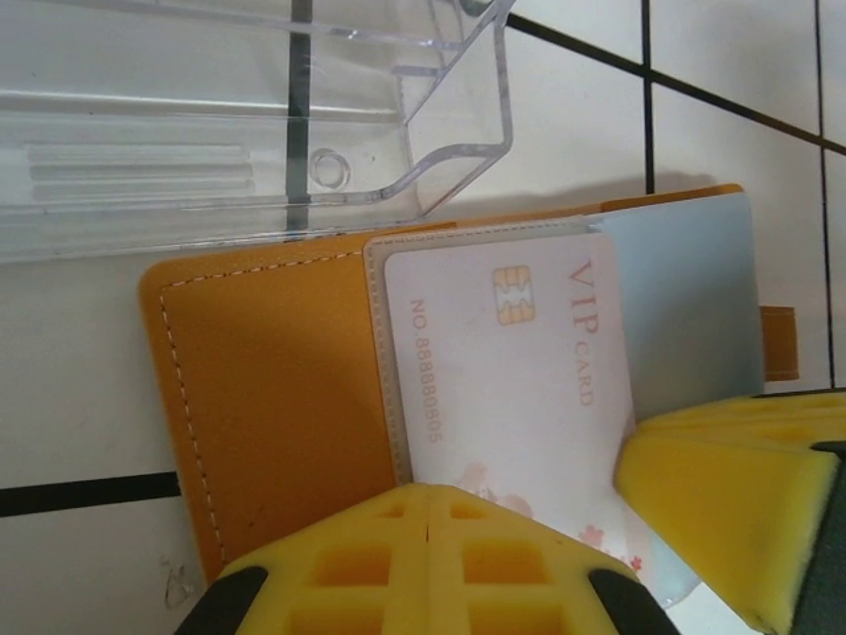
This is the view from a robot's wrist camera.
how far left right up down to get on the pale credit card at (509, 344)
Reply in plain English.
I'd say 1.6 cm right and 2.3 cm up.

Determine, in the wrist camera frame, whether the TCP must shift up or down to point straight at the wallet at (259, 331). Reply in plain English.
Head up to aim at the wallet at (259, 331).

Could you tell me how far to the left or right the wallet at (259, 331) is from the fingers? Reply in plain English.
Maybe 2.7 cm left.

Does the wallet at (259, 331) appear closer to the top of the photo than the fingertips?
Yes.

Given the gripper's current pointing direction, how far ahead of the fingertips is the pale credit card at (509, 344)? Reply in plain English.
Looks like 2.0 cm.

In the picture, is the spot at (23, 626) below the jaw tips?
Yes.

